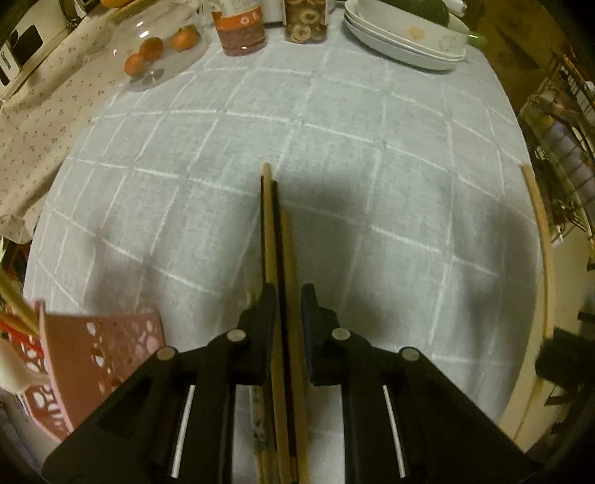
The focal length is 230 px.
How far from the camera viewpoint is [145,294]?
0.465 feet

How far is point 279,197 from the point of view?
0.155 meters

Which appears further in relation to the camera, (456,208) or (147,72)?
(147,72)

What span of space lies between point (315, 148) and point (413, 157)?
8.1 cm

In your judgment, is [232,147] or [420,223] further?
[232,147]

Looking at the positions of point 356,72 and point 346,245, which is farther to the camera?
point 356,72

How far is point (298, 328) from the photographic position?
126 mm

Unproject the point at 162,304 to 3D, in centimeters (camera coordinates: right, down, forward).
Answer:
(-8.8, 4.9, 14.0)

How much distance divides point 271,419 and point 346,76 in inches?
11.60

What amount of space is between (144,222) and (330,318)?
155mm

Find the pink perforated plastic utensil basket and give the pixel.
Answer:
(97, 350)

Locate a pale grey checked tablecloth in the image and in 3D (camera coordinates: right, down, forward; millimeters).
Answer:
(335, 123), at (39, -91, 169)

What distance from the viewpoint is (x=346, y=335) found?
7.6cm

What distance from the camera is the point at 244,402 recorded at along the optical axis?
11.9 centimetres

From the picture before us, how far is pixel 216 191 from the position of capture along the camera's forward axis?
0.159m

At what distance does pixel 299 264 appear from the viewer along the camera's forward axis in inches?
5.59

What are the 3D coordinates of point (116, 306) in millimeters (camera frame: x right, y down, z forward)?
(-138, 58, 140)

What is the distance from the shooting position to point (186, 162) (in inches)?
6.63

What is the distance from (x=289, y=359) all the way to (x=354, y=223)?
0.095 metres
